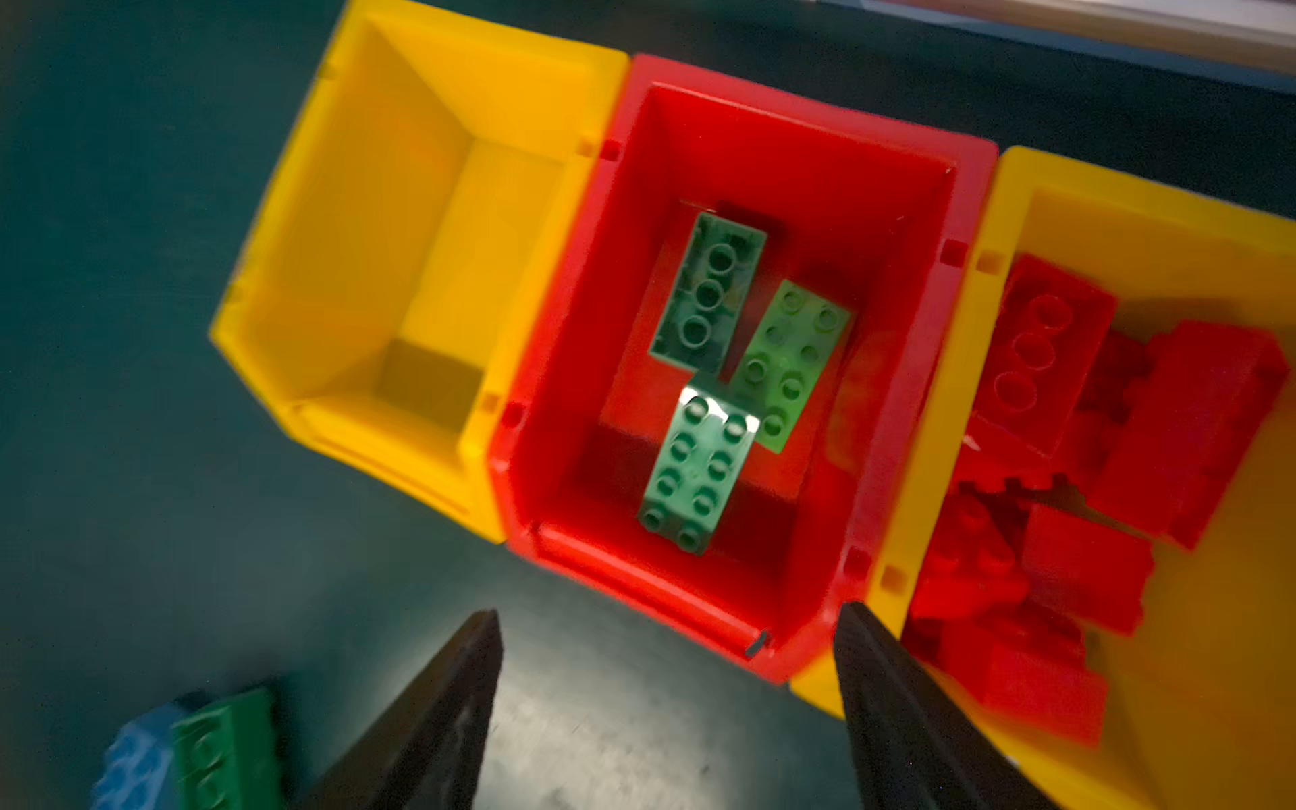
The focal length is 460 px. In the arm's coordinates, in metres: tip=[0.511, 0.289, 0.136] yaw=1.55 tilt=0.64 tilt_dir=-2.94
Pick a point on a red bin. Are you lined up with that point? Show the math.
Red bin: pixel (632, 582)
Spot straight below the gripper: (681, 547)
Error right in the image ≈ -0.018 m
Error up in the image ≈ -0.010 m
Image right, in the arm's axes = (cos(yaw), sin(yaw)) = (cos(1.55), sin(1.55)) = (0.021, 1.000)
Image up, in the arm's axes = (-sin(yaw), cos(yaw)) = (-1.000, 0.021)
Move = error right · image right + error up · image up = -0.018 · (0.021, 1.000) + (-0.010) · (-1.000, 0.021) = (0.010, -0.018) m
New position = tip + move = (0.511, 0.289) + (0.010, -0.018) = (0.521, 0.271) m
Distance to move = √(0.010² + (-0.018)²) = 0.021 m
Lined up (within 0.02 m)? 0.021 ≥ 0.02, so no
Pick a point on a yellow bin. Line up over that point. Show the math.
Yellow bin: pixel (1122, 203)
Spot straight below the gripper: (681, 547)
Error right in the image ≈ 0.127 m
Error up in the image ≈ 0.097 m
Image right, in the arm's axes = (cos(yaw), sin(yaw)) = (cos(1.55), sin(1.55)) = (0.021, 1.000)
Image up, in the arm's axes = (-sin(yaw), cos(yaw)) = (-1.000, 0.021)
Move = error right · image right + error up · image up = 0.127 · (0.021, 1.000) + 0.097 · (-1.000, 0.021) = (-0.094, 0.129) m
New position = tip + move = (0.511, 0.289) + (-0.094, 0.129) = (0.417, 0.418) m
Distance to move = √((-0.094)² + 0.129²) = 0.160 m
Lined up before moving (within 0.02 m)? 0.160 ≥ 0.02, so no
